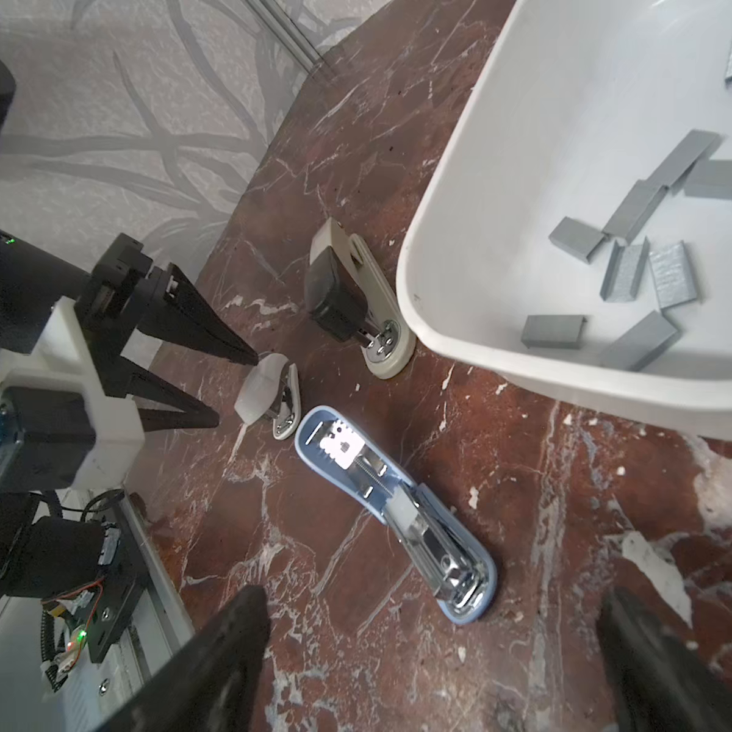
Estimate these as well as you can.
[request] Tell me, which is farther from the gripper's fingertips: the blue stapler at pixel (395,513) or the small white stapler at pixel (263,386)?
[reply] small white stapler
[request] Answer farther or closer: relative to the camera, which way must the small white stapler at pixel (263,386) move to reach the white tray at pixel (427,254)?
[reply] closer
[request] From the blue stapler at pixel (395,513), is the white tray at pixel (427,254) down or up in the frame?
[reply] up
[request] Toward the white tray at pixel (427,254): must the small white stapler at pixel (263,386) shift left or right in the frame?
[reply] right
